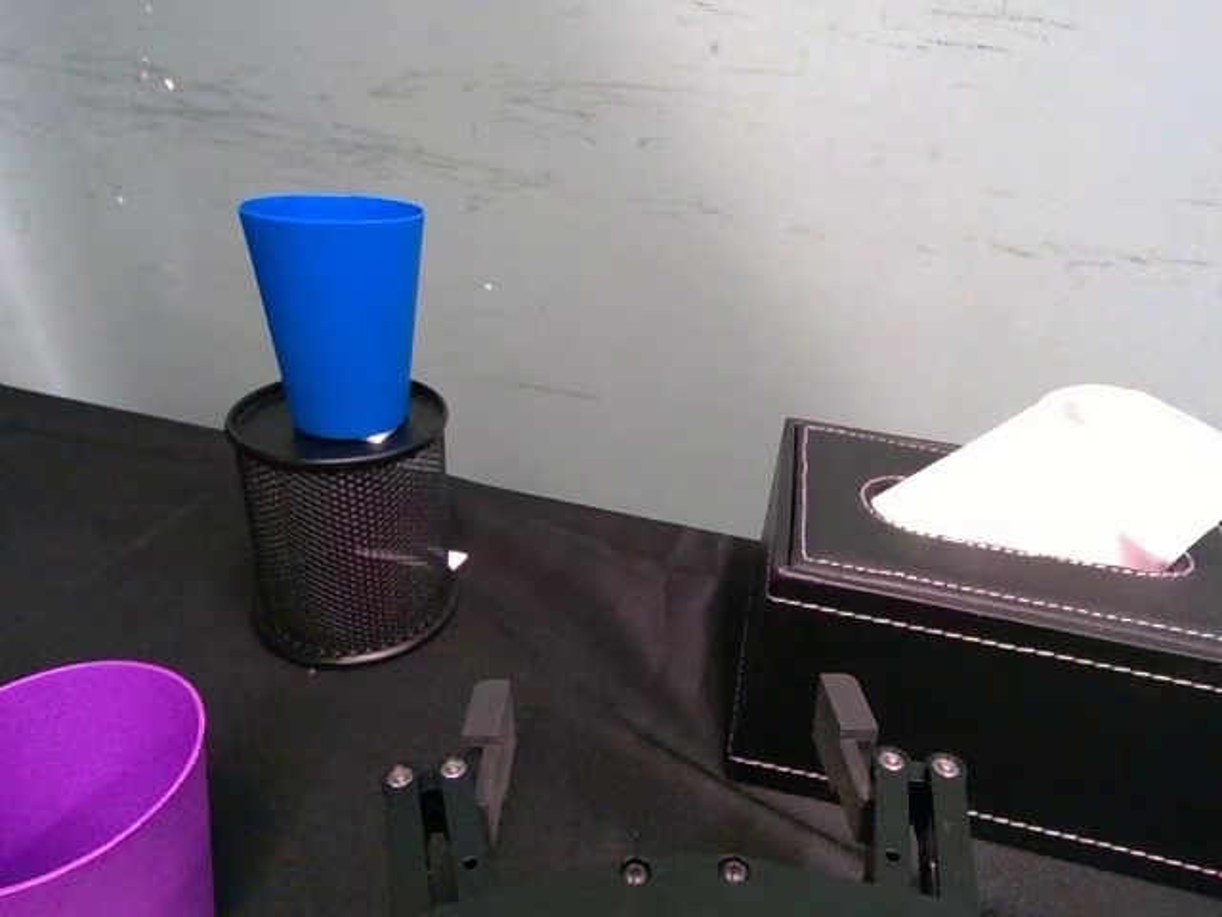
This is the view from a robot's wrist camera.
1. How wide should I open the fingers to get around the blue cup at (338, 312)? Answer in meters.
0.051 m or so.
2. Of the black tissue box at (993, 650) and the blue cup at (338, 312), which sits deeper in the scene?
The blue cup lies farther out.
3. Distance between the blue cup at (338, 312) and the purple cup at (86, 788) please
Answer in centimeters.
Best guess: 15.7 cm.
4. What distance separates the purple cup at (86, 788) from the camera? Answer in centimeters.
About 20.0 cm.
